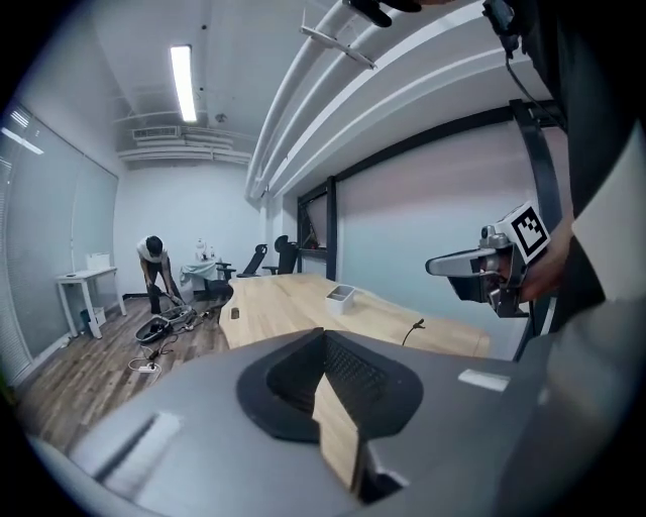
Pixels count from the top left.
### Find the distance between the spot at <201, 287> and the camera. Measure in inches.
The camera is 98 in from the spot at <201, 287>.

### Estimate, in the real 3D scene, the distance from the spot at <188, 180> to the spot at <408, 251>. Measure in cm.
About 390 cm, straight-line.

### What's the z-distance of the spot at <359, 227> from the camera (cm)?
Estimated at 144 cm.

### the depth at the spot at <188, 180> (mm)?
Estimated at 2316 mm.

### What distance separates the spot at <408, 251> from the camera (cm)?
I'd say 102 cm.

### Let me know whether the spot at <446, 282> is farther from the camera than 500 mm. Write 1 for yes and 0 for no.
1

